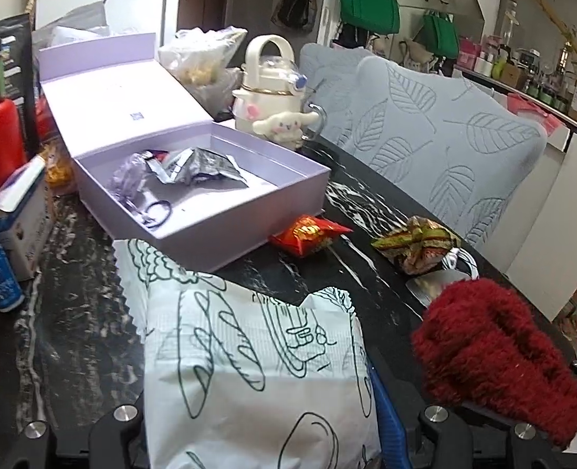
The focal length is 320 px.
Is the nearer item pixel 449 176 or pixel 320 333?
pixel 320 333

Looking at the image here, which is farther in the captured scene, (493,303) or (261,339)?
(493,303)

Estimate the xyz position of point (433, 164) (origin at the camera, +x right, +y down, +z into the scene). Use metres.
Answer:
(0.277, -0.140, 0.567)

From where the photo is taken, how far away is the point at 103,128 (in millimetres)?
366

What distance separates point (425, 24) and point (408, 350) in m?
2.642

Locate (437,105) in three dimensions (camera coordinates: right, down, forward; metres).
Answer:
(0.305, -0.270, 0.577)

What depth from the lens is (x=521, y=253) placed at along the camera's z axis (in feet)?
4.458

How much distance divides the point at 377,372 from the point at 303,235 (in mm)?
215

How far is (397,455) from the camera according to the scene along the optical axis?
0.065 m

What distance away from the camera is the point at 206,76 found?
1.904 feet

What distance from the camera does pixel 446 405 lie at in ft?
0.407

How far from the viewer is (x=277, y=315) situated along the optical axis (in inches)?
3.11

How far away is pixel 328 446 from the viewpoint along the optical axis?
2.55 inches

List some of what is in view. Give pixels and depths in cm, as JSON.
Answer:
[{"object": "white packet", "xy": [257, 383], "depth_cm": 6.4}]

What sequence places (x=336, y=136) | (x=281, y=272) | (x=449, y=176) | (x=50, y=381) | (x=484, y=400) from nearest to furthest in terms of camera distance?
(x=484, y=400) < (x=50, y=381) < (x=281, y=272) < (x=449, y=176) < (x=336, y=136)

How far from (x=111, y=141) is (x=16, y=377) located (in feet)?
0.997

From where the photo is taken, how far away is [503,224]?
1429 millimetres
